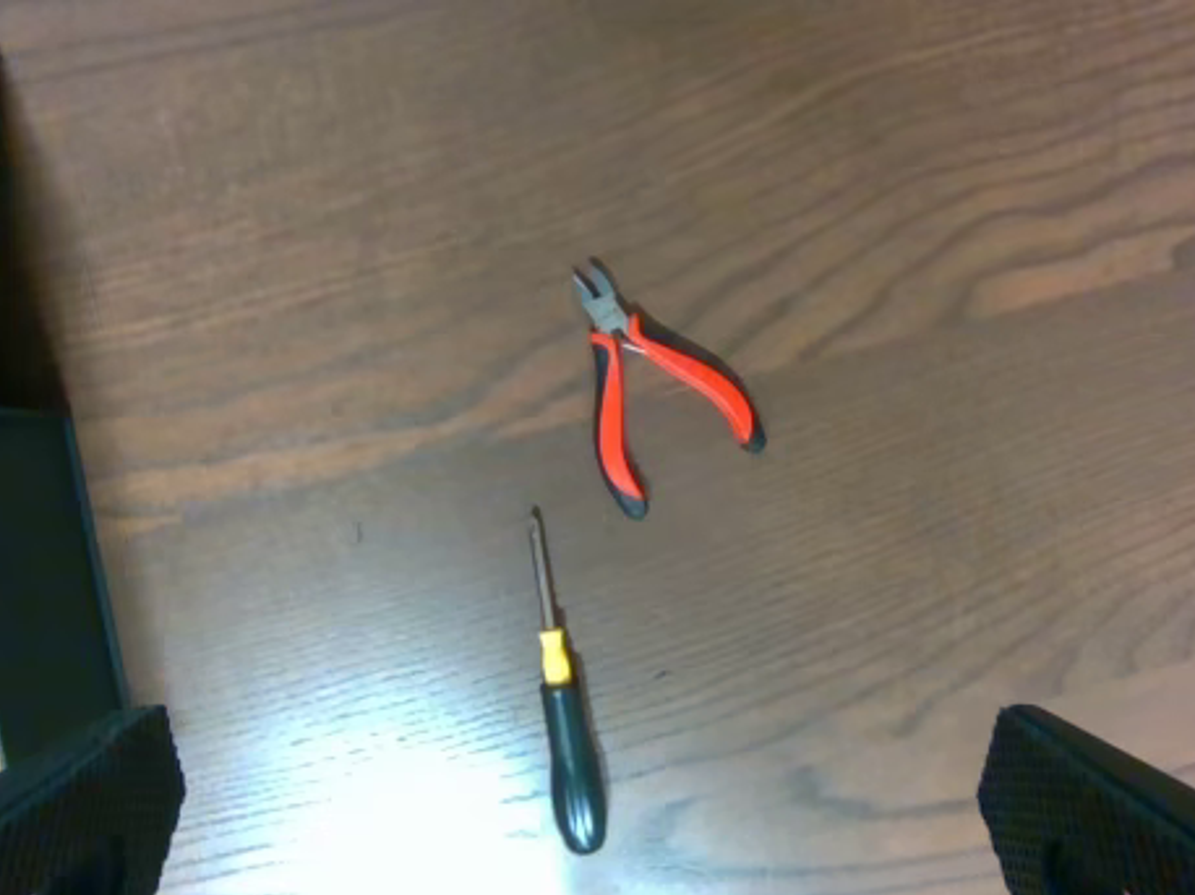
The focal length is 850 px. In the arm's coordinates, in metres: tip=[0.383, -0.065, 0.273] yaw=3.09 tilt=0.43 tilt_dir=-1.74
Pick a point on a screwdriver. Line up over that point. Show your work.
Screwdriver: pixel (577, 778)
Going straight down, the gripper lands at: (542, 544)
Offset right in the picture ≈ 0.017 m
Offset up in the picture ≈ -0.101 m
Picture right, in the arm's axes = (cos(yaw), sin(yaw)) = (cos(3.09), sin(3.09)) = (-0.999, 0.052)
Picture up, in the arm's axes = (-sin(yaw), cos(yaw)) = (-0.052, -0.999)
Move = offset right × picture right + offset up × picture up = 0.017 × (-0.999, 0.052) + (-0.101) × (-0.052, -0.999) = (-0.012, 0.102) m
Goal = tip + move = (0.383, -0.065) + (-0.012, 0.102) = (0.371, 0.037) m
Length of the move = √((-0.012)² + 0.102²) = 0.103 m
Already lined up (within 0.02 m)? 0.103 ≥ 0.02, so no
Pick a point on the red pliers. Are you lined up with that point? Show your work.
Red pliers: pixel (624, 327)
Going straight down, the gripper lands at: (542, 544)
Offset right in the picture ≈ 0.034 m
Offset up in the picture ≈ 0.095 m
Picture right, in the arm's axes = (cos(yaw), sin(yaw)) = (cos(3.09), sin(3.09)) = (-0.999, 0.052)
Picture up, in the arm's axes = (-sin(yaw), cos(yaw)) = (-0.052, -0.999)
Move = offset right × picture right + offset up × picture up = 0.034 × (-0.999, 0.052) + 0.095 × (-0.052, -0.999) = (-0.039, -0.093) m
Goal = tip + move = (0.383, -0.065) + (-0.039, -0.093) = (0.344, -0.158) m
Length of the move = √((-0.039)² + (-0.093)²) = 0.101 m
Lined up (within 0.02 m)? 0.101 ≥ 0.02, so no
